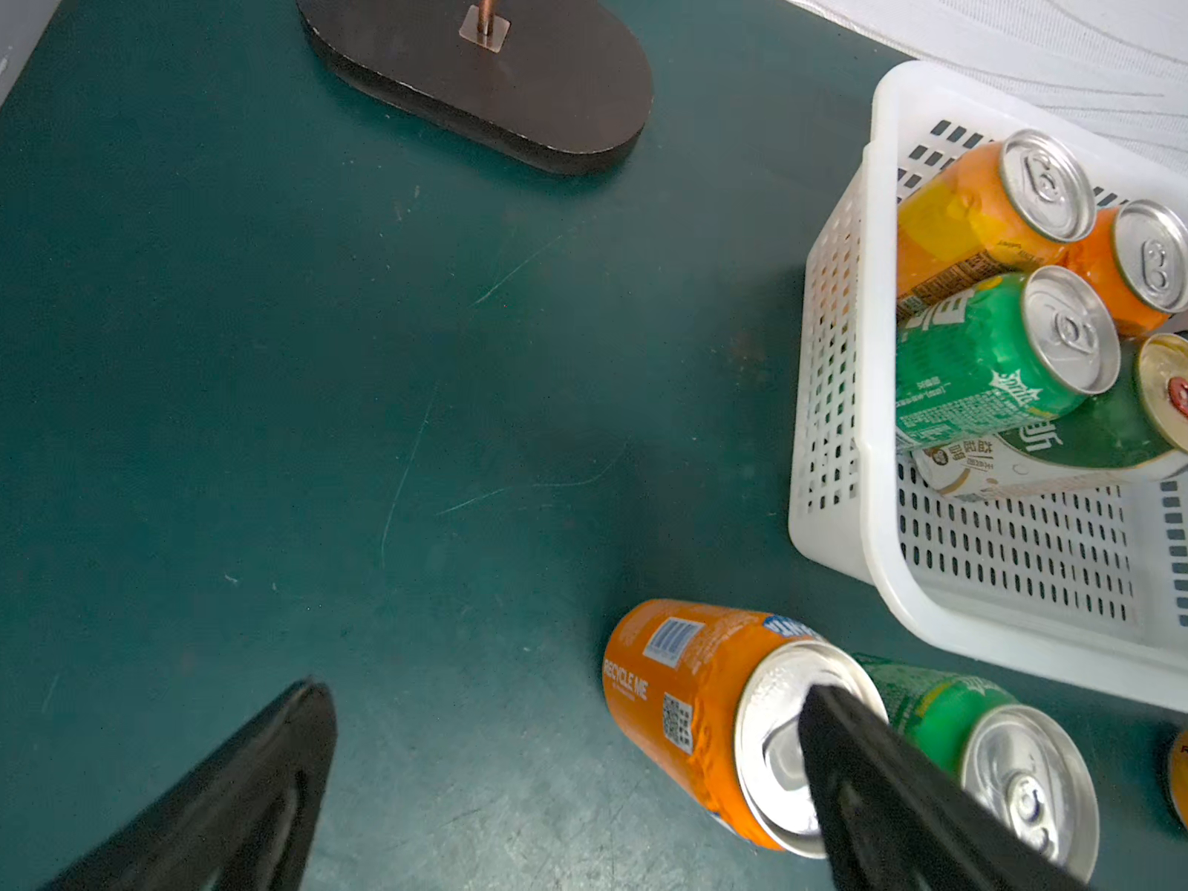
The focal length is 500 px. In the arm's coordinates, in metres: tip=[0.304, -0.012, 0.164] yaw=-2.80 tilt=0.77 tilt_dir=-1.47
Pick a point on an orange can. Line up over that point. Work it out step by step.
Orange can: at (711, 673)
Where the gripper would land: (494, 635)
Error right in the picture ~ 0.059 m
Error up in the picture ~ -0.003 m
Picture right, in the arm's axes = (cos(yaw), sin(yaw)) = (cos(-2.80), sin(-2.80)) = (-0.942, -0.335)
Picture up, in the arm's axes = (-sin(yaw), cos(yaw)) = (0.335, -0.942)
Move = error right * picture right + error up * picture up = 0.059 * (-0.942, -0.335) + (-0.003) * (0.335, -0.942) = (-0.057, -0.017) m
New position = tip + move = (0.304, -0.012) + (-0.057, -0.017) = (0.247, -0.029) m
Distance to move = sqrt((-0.057)**2 + (-0.017)**2) = 0.059 m
Already lined up (within 0.02 m)? 0.059 >= 0.02, so no
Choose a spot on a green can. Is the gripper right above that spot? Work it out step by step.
Green can: at (1008, 354)
Where the gripper would land: (494, 635)
Error right in the picture ~ 0.198 m
Error up in the picture ~ 0.108 m
Picture right, in the arm's axes = (cos(yaw), sin(yaw)) = (cos(-2.80), sin(-2.80)) = (-0.942, -0.335)
Picture up, in the arm's axes = (-sin(yaw), cos(yaw)) = (0.335, -0.942)
Move = error right * picture right + error up * picture up = 0.198 * (-0.942, -0.335) + 0.108 * (0.335, -0.942) = (-0.150, -0.168) m
New position = tip + move = (0.304, -0.012) + (-0.150, -0.168) = (0.154, -0.180) m
Distance to move = sqrt((-0.150)**2 + (-0.168)**2) = 0.225 m
Lined up (within 0.02 m)? 0.225 >= 0.02, so no
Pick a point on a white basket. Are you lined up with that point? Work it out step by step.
White basket: at (1122, 592)
Where the gripper would land: (494, 635)
Error right in the picture ~ 0.409 m
Error up in the picture ~ 0.016 m
Picture right, in the arm's axes = (cos(yaw), sin(yaw)) = (cos(-2.80), sin(-2.80)) = (-0.942, -0.335)
Picture up, in the arm's axes = (-sin(yaw), cos(yaw)) = (0.335, -0.942)
Move = error right * picture right + error up * picture up = 0.409 * (-0.942, -0.335) + 0.016 * (0.335, -0.942) = (-0.380, -0.152) m
New position = tip + move = (0.304, -0.012) + (-0.380, -0.152) = (-0.076, -0.164) m
Distance to move = sqrt((-0.380)**2 + (-0.152)**2) = 0.409 m
Lined up (within 0.02 m)? 0.409 >= 0.02, so no
